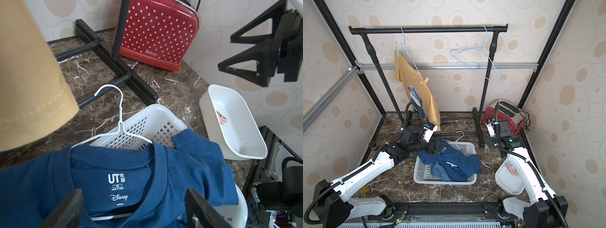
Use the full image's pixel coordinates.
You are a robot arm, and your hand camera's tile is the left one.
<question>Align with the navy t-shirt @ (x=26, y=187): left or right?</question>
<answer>My answer: left.</answer>
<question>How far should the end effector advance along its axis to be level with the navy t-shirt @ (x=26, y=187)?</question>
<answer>Looks like 0.041 meters.</answer>
